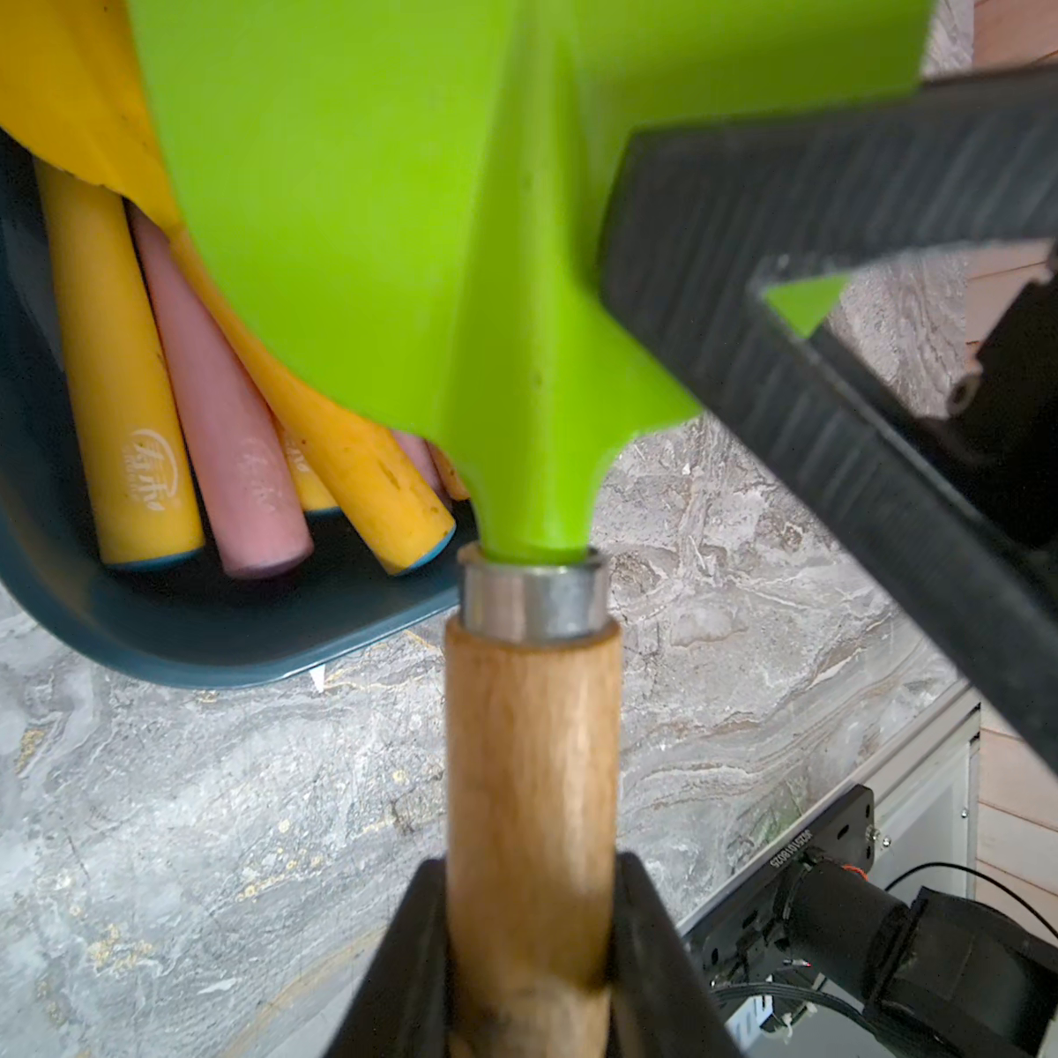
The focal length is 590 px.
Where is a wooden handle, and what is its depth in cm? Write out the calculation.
Location: (532, 699)
Edges: (448, 835), (614, 841)
Size in the image = sqrt((614 - 448)**2 + (841 - 835)**2) = 166 px
True size ~ 1.9 cm
Depth = focal length * true size / size in the image = 590 * 1.9 / 166 = 6.8 cm
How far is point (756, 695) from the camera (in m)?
0.369
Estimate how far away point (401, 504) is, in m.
0.166
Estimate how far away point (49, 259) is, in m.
0.158
